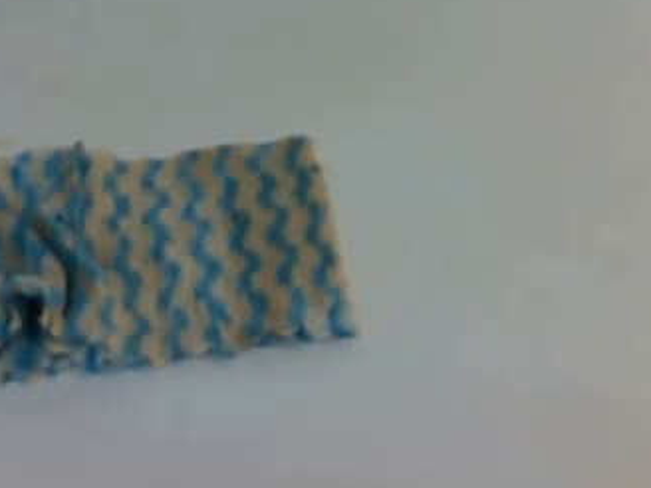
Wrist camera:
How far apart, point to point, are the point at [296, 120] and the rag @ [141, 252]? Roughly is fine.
About 9 cm.
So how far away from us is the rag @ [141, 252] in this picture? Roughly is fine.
About 40 cm.
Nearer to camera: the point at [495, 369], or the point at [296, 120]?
The point at [495, 369].
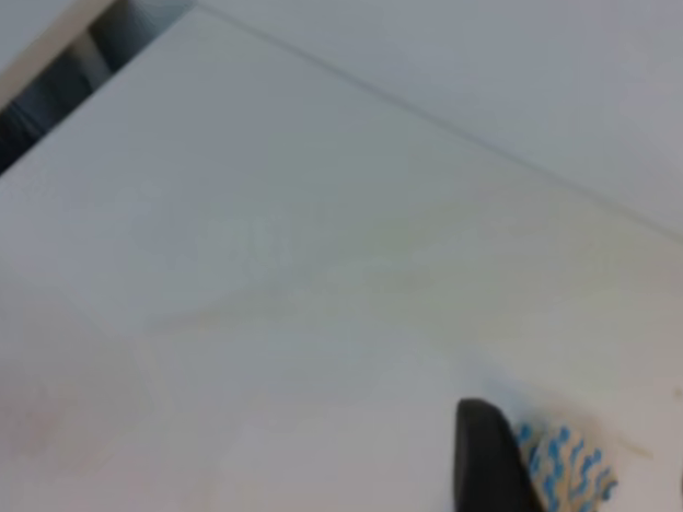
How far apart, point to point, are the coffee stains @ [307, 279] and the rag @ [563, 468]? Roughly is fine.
About 22 cm.
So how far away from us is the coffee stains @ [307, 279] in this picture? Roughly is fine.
About 51 cm.
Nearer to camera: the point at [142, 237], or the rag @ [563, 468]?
The rag @ [563, 468].
